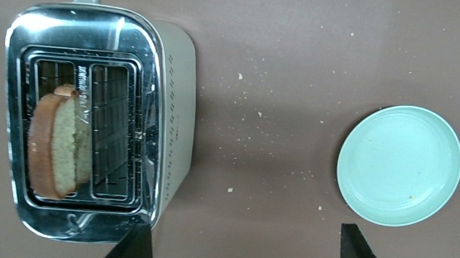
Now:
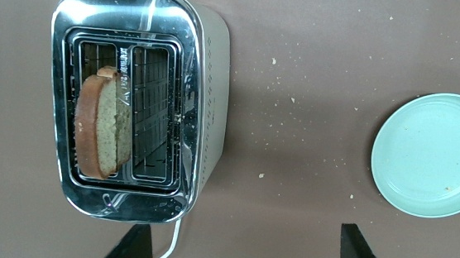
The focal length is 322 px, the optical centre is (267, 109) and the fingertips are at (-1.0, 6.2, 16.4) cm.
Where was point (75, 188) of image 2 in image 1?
[31, 209]
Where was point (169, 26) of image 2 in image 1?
[128, 45]
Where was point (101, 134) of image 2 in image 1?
[58, 153]
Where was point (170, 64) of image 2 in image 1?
[129, 82]
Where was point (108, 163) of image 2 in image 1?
[66, 183]
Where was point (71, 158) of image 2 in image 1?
[27, 179]
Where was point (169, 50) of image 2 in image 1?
[128, 68]
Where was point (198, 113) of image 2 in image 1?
[160, 130]
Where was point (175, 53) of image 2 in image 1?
[135, 71]
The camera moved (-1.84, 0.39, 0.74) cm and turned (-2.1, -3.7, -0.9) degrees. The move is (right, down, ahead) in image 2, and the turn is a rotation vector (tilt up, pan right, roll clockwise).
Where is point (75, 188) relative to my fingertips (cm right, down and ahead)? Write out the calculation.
Same point in image 1: (31, 209)
Lens distortion: small
Without the rotation = (31, 209) rotated by (2.1, 3.7, 0.9) degrees = (62, 189)
Shift in x = 62 - 75 = -13 px
Pixels from centre = 62 - 267 = -205 px
Depth = (focal length * move right - pixels from centre * move ahead) / shift = (322 * (-1.84) - (-205) * 0.74) / (-13) = (-592.48 - (-151.7)) / (-13) = -440.78 / (-13) = 33.9 cm
Right of the camera ≈ -20.5 cm
Down from the camera ≈ 8.4 cm
Offset = (right, down, depth) - fingertips = (-20.5, 8.4, 33.9) - (-1.0, 6.2, 16.4) = (-19.5, 2.2, 17.5) cm
Between the fingers? no
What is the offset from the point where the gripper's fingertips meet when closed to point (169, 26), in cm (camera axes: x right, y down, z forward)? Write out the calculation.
Same point in image 1: (128, 45)
Lens distortion: small
Without the rotation = (128, 45) rotated by (2.1, 3.7, 0.9) degrees = (152, 32)
Shift in x = 152 - 169 = -17 px
Pixels from centre = 152 - 267 = -115 px
Depth = (focal length * move right - pixels from centre * move ahead) / shift = (322 * (-1.84) - (-115) * 0.74) / (-17) = (-592.48 - (-85.1)) / (-17) = -507.38 / (-17) = 29.8 cm
Right of the camera = (x - centre x) * depth / focal length = (169 - 267) * 29.8 / 322 = -9.1 cm
Down from the camera = (y - centre y) * depth / focal length = (26 - 109) * 29.8 / 322 = -7.7 cm
Offset = (right, down, depth) - fingertips = (-9.1, -7.7, 29.8) - (-1.0, 6.2, 16.4) = (-8.1, -13.9, 13.4) cm
Between the fingers? no
